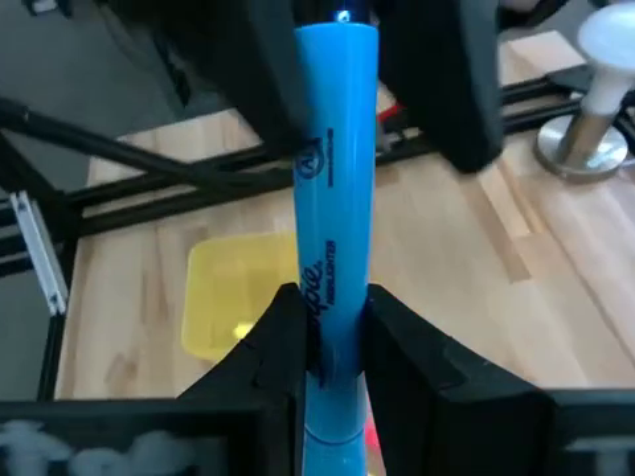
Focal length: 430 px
How far away from the viewer does the blue marker located at 334,158 sit?
Options: 0.241 m | 0.084 m | 0.049 m | 0.142 m
0.084 m
How far away from the viewer does the spot at 451,68 sit?
Options: 0.072 m | 0.051 m | 0.101 m | 0.142 m
0.101 m
How far away from the viewer does the spot at 125,212 sit?
Options: 0.921 m | 0.578 m
0.578 m
